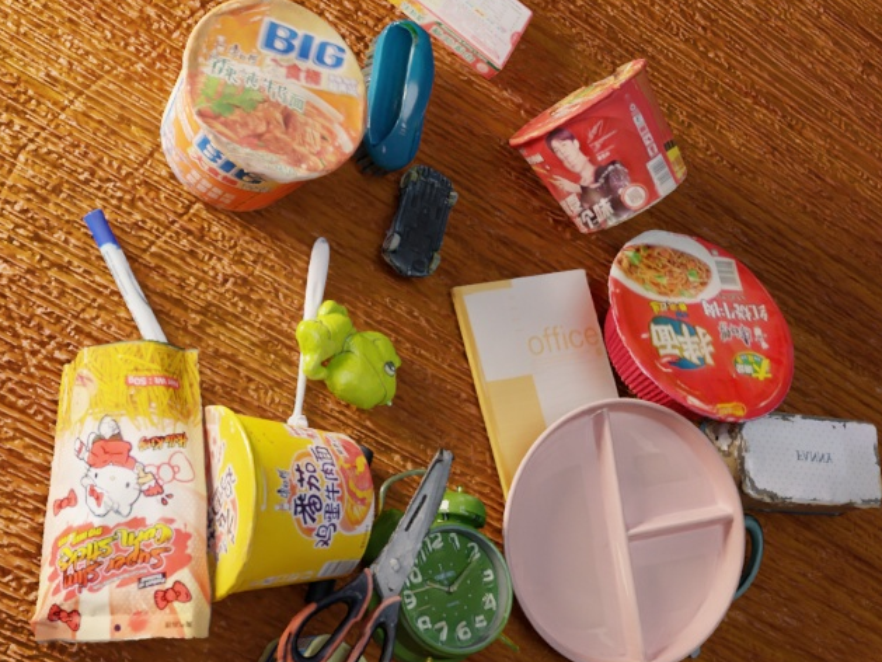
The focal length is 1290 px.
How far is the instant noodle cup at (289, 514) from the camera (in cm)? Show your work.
Edge pixels: (220, 406), (220, 600)
Physical size across the view ≈ 14.1 cm
Size in pixels = 600 - 406 = 194 px
Distance from the camera = focal length × physical size / size in pixels = 1290 × 14.1 / 194 = 93.8 cm
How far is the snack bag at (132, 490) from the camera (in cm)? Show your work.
Edge pixels: (119, 343), (117, 641)
Physical size across the view ≈ 21.1 cm
Size in pixels = √((119 - 117)² + (641 - 343)²) = 298 px
Distance from the camera = focal length × physical size / size in pixels = 1290 × 21.1 / 298 = 91.3 cm
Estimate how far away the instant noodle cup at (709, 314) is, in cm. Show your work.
Edge pixels: (695, 236), (695, 417)
Physical size across the view ≈ 16.1 cm
Size in pixels = 417 - 236 = 181 px
Distance from the camera = focal length × physical size / size in pixels = 1290 × 16.1 / 181 = 114.7 cm
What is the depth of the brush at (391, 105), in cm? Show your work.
Edge pixels: (405, 19), (388, 173)
Physical size across the view ≈ 13.3 cm
Size in pixels = √((405 - 388)² + (173 - 19)²) = 155 px
Distance from the camera = focal length × physical size / size in pixels = 1290 × 13.3 / 155 = 110.7 cm
